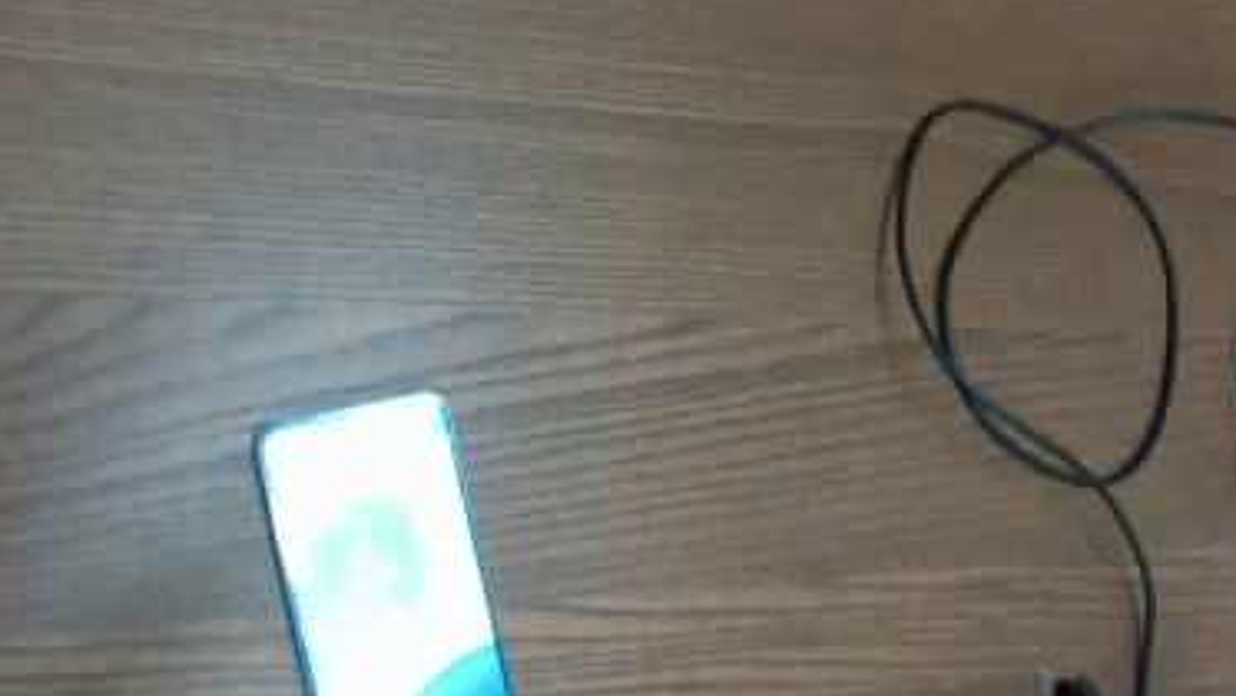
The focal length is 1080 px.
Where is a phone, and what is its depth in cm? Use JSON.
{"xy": [356, 465], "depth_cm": 41.2}
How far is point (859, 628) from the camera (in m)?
0.497
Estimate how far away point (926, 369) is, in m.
0.535
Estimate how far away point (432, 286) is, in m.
0.444
